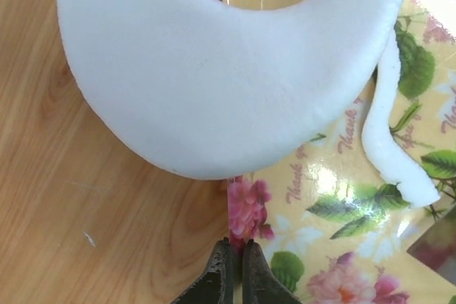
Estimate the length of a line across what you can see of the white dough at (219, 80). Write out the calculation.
True span ≈ 7.4 cm
Opposite edges: (76, 80), (367, 80)
Span in pixels = 367 − 76 = 291 px
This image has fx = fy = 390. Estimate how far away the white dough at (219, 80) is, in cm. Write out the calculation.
Distance = focal length × true span / span in pixels = 390 × 7.4 / 291 = 9.9 cm
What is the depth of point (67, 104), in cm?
13.6
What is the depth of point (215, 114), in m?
0.102
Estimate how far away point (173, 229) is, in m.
0.155
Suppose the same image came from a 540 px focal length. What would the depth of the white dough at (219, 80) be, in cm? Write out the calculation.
Distance = focal length × true span / span in pixels = 540 × 7.4 / 291 = 13.7 cm
